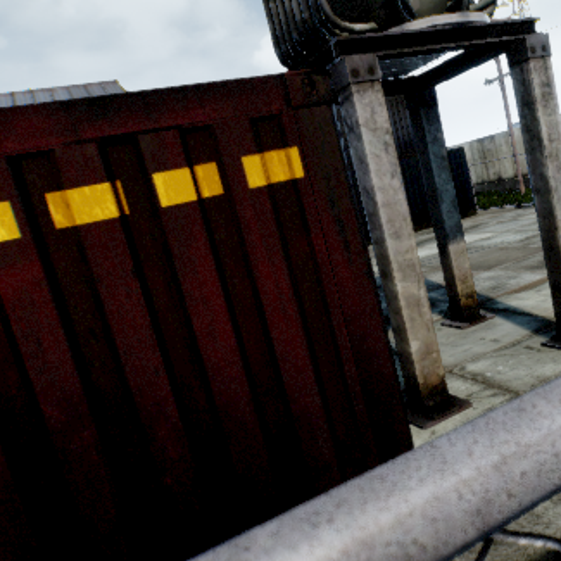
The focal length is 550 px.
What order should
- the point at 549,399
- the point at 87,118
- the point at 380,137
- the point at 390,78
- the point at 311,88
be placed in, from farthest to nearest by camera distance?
the point at 390,78 > the point at 380,137 > the point at 311,88 > the point at 87,118 > the point at 549,399

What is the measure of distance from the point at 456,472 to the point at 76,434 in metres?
2.68

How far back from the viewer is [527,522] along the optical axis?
3.39 metres

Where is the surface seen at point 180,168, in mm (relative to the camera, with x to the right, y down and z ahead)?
(-467, -547, 2798)

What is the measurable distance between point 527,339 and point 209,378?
16.7ft

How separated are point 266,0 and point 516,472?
7.14 metres

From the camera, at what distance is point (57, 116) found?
2.63 metres

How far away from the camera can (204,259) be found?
2855mm

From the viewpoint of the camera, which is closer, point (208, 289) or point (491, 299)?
point (208, 289)

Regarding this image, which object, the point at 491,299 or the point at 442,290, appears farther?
the point at 442,290

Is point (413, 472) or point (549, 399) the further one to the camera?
point (549, 399)

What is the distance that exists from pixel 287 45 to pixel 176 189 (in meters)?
4.38

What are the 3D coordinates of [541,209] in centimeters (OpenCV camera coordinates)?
(294, -80, 585)

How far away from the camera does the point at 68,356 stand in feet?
8.84

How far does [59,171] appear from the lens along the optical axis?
2.65 m

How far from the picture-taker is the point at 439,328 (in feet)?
26.6

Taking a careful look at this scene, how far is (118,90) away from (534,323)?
171 feet

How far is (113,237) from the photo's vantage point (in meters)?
2.72

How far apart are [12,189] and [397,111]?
24047 mm

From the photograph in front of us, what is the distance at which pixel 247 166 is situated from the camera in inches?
114

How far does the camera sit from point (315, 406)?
10.1 feet

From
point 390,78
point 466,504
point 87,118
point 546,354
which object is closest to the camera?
point 466,504

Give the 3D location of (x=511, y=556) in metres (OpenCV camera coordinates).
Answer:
(1.39, 1.66, 3.15)
